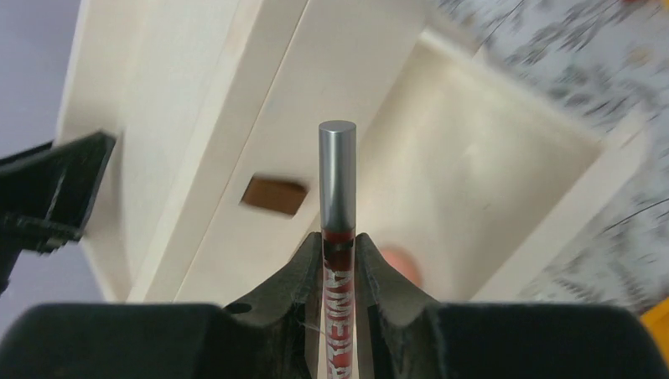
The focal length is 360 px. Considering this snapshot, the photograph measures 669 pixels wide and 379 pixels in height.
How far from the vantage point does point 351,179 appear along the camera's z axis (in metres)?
0.126

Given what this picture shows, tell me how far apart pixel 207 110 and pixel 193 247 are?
3.37 inches

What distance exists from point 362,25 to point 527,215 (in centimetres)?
14.8

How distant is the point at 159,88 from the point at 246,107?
0.114 m

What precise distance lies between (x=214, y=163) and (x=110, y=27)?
183mm

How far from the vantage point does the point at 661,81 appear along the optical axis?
0.802 feet

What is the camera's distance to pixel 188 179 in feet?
0.609

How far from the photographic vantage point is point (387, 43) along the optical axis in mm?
195

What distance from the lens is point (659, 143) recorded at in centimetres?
24.2

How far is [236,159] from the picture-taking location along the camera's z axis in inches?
7.51

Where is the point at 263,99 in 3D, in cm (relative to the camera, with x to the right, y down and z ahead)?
(-3.4, -4.4, 17.8)

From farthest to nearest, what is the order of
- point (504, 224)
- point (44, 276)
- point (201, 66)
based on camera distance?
point (44, 276) → point (504, 224) → point (201, 66)

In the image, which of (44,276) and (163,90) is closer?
(163,90)

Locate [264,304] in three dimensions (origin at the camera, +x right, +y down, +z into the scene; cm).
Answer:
(-1.5, 2.4, 7.6)

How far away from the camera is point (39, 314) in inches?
1.34

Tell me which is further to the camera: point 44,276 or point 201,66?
point 44,276

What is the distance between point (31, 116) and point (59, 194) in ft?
1.100

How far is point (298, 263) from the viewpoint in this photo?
4.18 inches

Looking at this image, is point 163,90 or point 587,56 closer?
point 163,90

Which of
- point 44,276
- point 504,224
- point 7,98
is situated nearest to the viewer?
point 504,224

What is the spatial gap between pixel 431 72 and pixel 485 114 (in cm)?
5.2

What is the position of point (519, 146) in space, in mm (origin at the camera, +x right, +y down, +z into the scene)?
(116, -27, 226)

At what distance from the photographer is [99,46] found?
0.930ft
